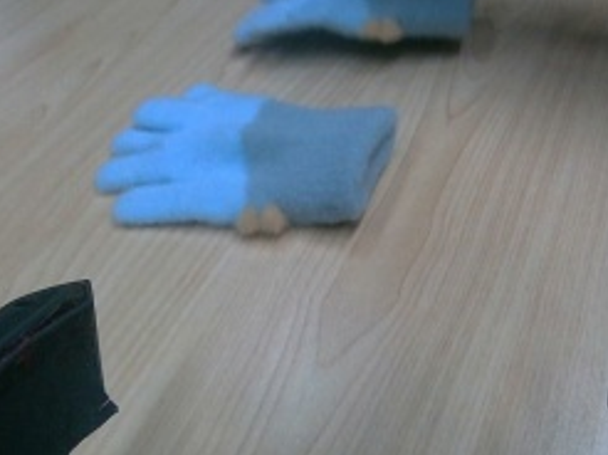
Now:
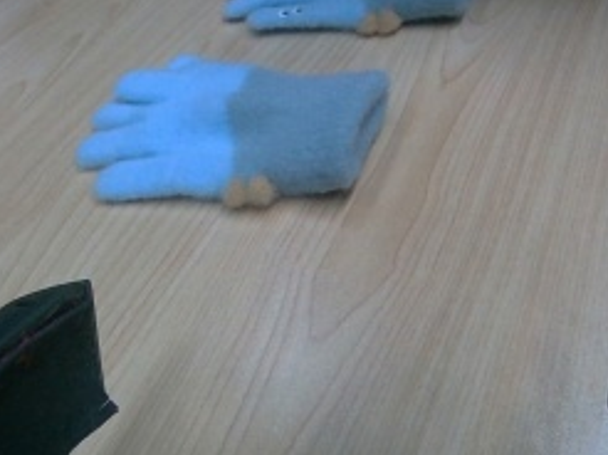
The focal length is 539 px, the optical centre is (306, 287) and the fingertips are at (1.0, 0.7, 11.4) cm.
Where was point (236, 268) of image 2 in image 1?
[247, 293]
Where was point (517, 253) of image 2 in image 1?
[516, 286]
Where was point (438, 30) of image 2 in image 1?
[445, 66]
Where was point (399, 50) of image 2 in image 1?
[406, 85]
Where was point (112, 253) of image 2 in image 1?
[129, 275]
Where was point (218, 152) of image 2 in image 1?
[232, 180]
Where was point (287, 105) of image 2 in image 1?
[300, 137]
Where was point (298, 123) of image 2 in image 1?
[309, 155]
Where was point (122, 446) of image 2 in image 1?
out of view
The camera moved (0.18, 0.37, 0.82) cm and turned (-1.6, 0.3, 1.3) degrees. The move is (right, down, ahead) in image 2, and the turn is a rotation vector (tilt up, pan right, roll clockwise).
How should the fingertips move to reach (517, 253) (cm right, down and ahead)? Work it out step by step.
Match in image 1: (516, 286)
Lens distortion: small
Without the rotation = (516, 286) rotated by (1.6, -0.3, -1.3) degrees = (513, 266)
Shift in y = 266 - 253 = 13 px
Pixels from centre = 266 - 287 = -21 px
Depth = (focal length * move down - pixels from centre * move ahead) / shift = (539 * 0.37 - (-21) * 0.82) / 13 = (199.43 - (-17.22)) / 13 = 216.65 / 13 = 16.7 cm
Right of the camera = (x - centre x) * depth / focal length = (517 - 306) * 16.7 / 539 = 6.5 cm
Down from the camera = (y - centre y) * depth / focal length = (253 - 287) * 16.7 / 539 = -1.1 cm
Offset = (right, down, depth) - fingertips = (6.5, -1.1, 16.7) - (1.0, 0.7, 11.4) = (5.5, -1.8, 5.3) cm
Between the fingers? no
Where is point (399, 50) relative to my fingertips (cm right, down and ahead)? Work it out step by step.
Match in image 1: (406, 85)
Lens distortion: small
Without the rotation = (406, 85) rotated by (1.6, -0.3, -1.3) degrees = (399, 66)
Shift in y = 66 - 50 = 16 px
Pixels from centre = 66 - 287 = -221 px
Depth = (focal length * move down - pixels from centre * move ahead) / shift = (539 * 0.37 - (-221) * 0.82) / 16 = (199.43 - (-181.22)) / 16 = 380.65 / 16 = 23.8 cm
Right of the camera = (x - centre x) * depth / focal length = (399 - 306) * 23.8 / 539 = 4.1 cm
Down from the camera = (y - centre y) * depth / focal length = (50 - 287) * 23.8 / 539 = -10.5 cm
Offset = (right, down, depth) - fingertips = (4.1, -10.5, 23.8) - (1.0, 0.7, 11.4) = (3.1, -11.2, 12.4) cm
Between the fingers? no
